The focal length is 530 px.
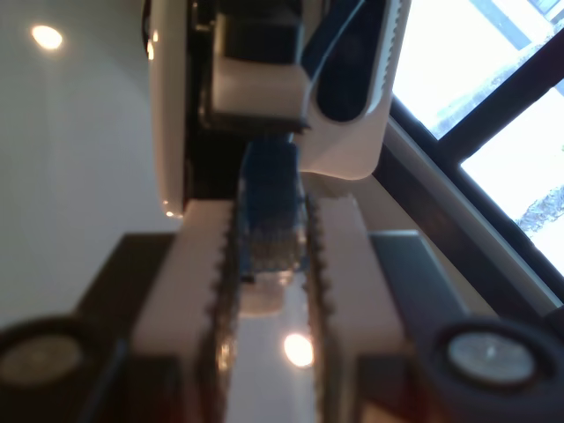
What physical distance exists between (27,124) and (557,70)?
1.870m

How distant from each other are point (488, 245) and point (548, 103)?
24.62 inches

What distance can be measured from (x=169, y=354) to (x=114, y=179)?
4.544 feet

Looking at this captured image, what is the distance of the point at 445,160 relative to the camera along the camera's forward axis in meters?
2.316

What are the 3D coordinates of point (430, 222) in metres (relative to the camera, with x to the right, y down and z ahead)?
(0.639, 0.032, 2.283)

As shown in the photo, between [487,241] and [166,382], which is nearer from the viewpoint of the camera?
[166,382]

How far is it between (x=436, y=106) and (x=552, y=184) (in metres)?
0.604

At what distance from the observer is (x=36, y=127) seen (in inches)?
51.71

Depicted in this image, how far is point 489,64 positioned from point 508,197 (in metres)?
0.580

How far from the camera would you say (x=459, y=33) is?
2304 mm

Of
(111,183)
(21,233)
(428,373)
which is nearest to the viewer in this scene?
(428,373)

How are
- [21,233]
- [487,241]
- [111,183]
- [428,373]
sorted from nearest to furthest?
[428,373]
[21,233]
[111,183]
[487,241]

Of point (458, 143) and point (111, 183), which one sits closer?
point (111, 183)

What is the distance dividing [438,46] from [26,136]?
1.735 meters

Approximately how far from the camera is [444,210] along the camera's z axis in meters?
2.226

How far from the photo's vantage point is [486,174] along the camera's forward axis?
234.9cm

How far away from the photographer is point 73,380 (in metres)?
0.068

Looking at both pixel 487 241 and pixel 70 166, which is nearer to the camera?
pixel 70 166

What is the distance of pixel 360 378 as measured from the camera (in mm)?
72

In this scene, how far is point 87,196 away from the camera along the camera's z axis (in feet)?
4.373

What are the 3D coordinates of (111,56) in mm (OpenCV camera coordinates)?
(-474, -444, 1521)

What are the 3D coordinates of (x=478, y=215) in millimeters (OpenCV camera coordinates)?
(819, 2, 2231)

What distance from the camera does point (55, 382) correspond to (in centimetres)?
7.2
